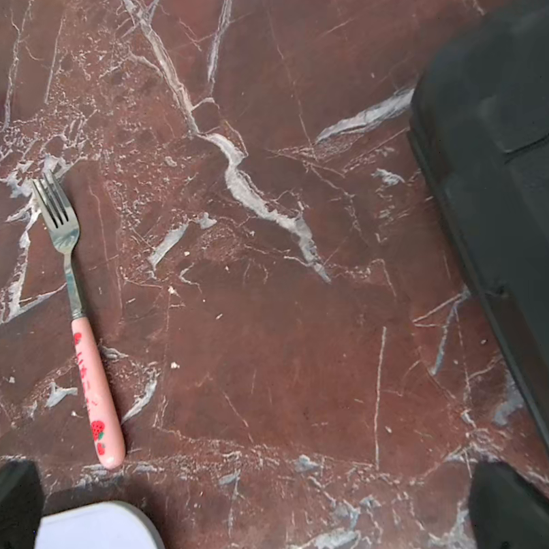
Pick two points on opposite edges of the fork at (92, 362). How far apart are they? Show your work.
Physical size ≈ 18.8 cm
Edges: (47, 172), (118, 466)
Size in the image = √((118 − 47)² + (466 − 172)²) = 302 px
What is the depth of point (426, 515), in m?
0.20
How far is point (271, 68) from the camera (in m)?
0.28
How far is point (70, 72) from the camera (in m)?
0.34
